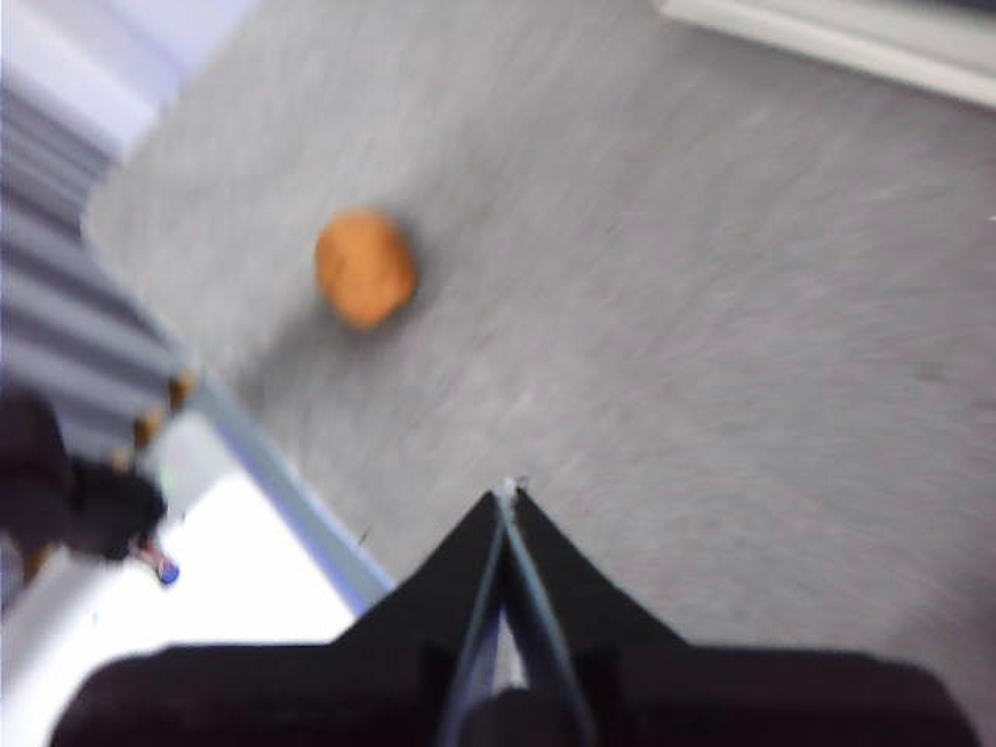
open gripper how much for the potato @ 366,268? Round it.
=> around 7 centimetres
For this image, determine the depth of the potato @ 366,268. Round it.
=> around 46 centimetres
